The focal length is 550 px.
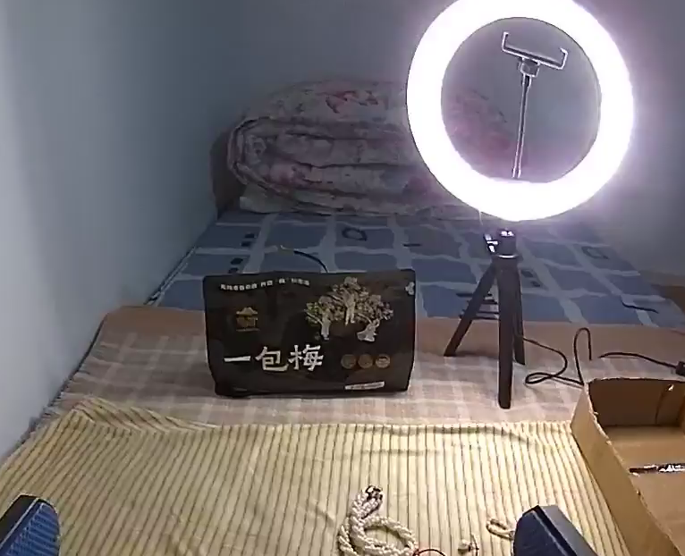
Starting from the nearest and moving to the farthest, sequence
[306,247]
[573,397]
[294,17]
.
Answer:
[573,397]
[306,247]
[294,17]

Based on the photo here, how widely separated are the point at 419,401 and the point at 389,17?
56.29 inches

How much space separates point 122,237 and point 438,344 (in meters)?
0.503

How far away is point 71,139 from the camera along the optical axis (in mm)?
637

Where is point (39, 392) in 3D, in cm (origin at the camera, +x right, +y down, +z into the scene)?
(-35.7, 12.9, 57.4)

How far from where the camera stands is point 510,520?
452 millimetres

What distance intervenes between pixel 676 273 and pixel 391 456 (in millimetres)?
1960

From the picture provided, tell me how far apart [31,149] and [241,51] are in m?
1.127

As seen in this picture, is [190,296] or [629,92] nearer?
[629,92]

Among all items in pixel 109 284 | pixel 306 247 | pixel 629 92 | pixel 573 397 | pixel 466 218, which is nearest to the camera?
pixel 629 92

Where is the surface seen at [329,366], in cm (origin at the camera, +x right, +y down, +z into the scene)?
(-1.4, 10.1, 62.5)

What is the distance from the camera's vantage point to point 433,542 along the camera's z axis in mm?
431

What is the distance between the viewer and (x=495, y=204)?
0.594 metres

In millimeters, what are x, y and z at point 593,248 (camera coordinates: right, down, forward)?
(622, -86, 1274)

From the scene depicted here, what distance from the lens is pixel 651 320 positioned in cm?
89.9

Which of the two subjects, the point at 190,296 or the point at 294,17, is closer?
the point at 190,296

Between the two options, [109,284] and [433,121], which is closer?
[433,121]

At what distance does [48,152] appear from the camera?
58.2cm

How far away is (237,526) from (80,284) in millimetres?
414

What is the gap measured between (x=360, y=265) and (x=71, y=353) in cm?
57.9

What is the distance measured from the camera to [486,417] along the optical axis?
1.976ft

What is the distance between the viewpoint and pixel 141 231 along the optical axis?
892mm

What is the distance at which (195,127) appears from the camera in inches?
45.96
